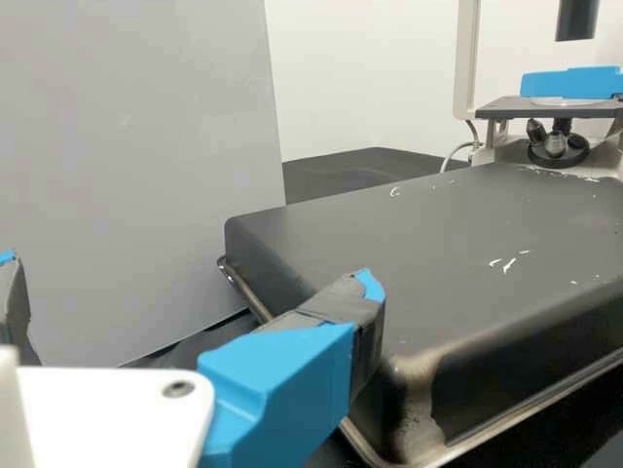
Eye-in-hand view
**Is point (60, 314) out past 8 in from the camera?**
yes

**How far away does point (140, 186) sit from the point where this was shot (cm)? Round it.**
approximately 38 cm

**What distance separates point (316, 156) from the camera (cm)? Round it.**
approximately 140 cm

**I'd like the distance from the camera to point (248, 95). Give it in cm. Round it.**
approximately 41 cm

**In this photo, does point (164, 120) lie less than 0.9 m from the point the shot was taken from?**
yes

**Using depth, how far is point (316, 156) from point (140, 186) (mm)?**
approximately 1062 mm

